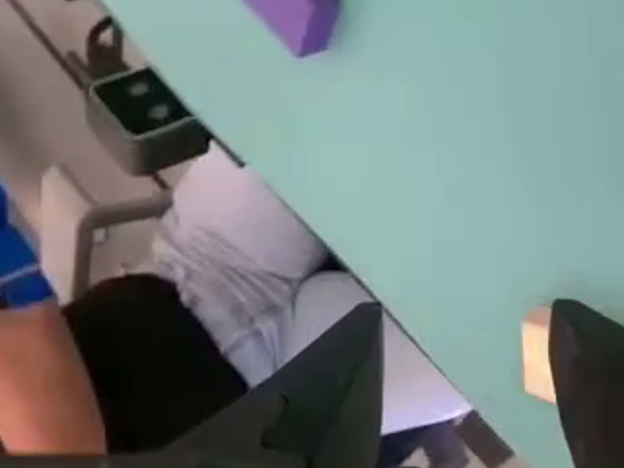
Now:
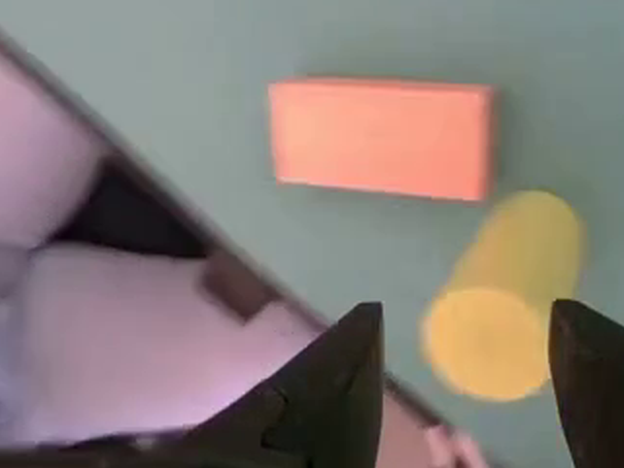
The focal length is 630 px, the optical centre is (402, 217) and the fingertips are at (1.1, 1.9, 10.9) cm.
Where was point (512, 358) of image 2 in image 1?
out of view
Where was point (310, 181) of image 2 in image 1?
[540, 394]
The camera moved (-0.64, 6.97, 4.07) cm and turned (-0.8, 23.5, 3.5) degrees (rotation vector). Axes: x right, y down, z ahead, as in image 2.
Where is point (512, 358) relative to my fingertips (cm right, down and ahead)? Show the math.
Same point in image 1: out of view, so can't triangulate
Depth: about 13.9 cm
Right of the camera = (x - centre x) * depth / focal length = (512 - 402) * 13.9 / 630 = 2.4 cm
Down from the camera = (y - centre y) * depth / focal length = (358 - 217) * 13.9 / 630 = 3.1 cm
From the fingertips = (right, down, depth) - fingertips = (2.4, 3.1, 13.9) - (1.1, 1.9, 10.9) = (1.3, 1.2, 3.0) cm
Between the fingers? no
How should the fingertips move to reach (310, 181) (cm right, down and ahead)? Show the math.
Same point in image 1: (540, 394)
Lens distortion: small
Corrected for the turn = (540, 394) rotated by (0.8, -23.5, -3.5) degrees = (288, 382)
Parallax in y = 382 - 181 = 201 px
Pixels from centre = 382 - 217 = 165 px
Depth = (focal length * move down - pixels from centre * move ahead) / parallax = (630 * 6.97 - 165 * 4.07) / 201 = (4391.1 - 671.55) / 201 = 3719.55 / 201 = 18.5 cm
Right of the camera = (x - centre x) * depth / focal length = (310 - 402) * 18.5 / 630 = -2.7 cm
Down from the camera = (y - centre y) * depth / focal length = (181 - 217) * 18.5 / 630 = -1.1 cm
From the fingertips = (right, down, depth) - fingertips = (-2.7, -1.1, 18.5) - (1.1, 1.9, 10.9) = (-3.8, -3.0, 7.6) cm
Between the fingers? no
